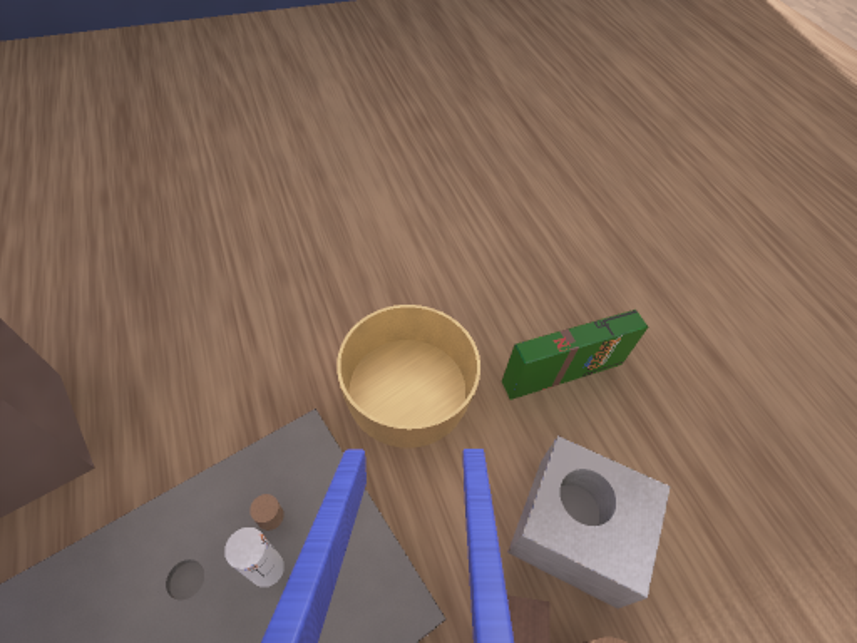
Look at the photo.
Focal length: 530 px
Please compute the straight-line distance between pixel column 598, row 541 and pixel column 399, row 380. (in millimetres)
153
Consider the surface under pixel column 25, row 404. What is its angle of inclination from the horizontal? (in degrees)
90
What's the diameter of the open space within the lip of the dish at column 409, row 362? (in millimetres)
82
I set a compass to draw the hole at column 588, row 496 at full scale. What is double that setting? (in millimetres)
29
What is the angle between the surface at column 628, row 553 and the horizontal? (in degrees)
0
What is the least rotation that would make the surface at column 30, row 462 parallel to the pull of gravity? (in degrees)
0
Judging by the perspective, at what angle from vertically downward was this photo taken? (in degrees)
35
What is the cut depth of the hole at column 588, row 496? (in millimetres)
27
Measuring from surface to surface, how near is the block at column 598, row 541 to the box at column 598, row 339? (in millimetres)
44
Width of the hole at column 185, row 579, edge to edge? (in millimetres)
19
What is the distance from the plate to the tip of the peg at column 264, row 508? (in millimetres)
16
